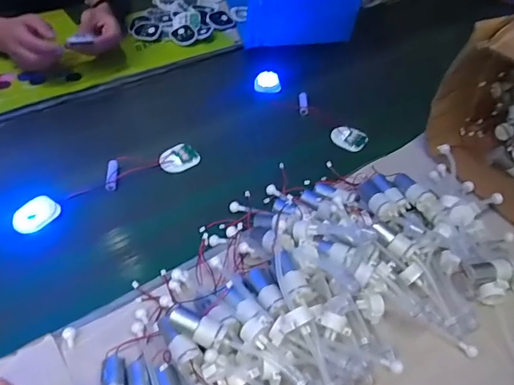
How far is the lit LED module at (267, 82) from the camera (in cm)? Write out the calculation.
Opposite edges: (253, 83), (281, 83)
Actual span ≈ 5.2 cm
Span in pixels = 281 − 253 = 28 px
Focal length ≈ 460 px
Depth = focal length × actual span / span in pixels = 460 × 5.2 / 28 = 85.4 cm
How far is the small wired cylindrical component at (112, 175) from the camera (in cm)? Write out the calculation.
Opposite edges: (114, 159), (110, 191)
Actual span ≈ 4.8 cm
Span in pixels = √((114 − 110)² + (191 − 159)²) = 32 px
Depth = focal length × actual span / span in pixels = 460 × 4.8 / 32 = 69.0 cm
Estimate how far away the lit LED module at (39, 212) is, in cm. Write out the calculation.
Opposite edges: (14, 229), (55, 200)
Actual span ≈ 6.7 cm
Span in pixels = √((55 − 14)² + (229 − 200)²) = 50 px
Depth = focal length × actual span / span in pixels = 460 × 6.7 / 50 = 61.6 cm
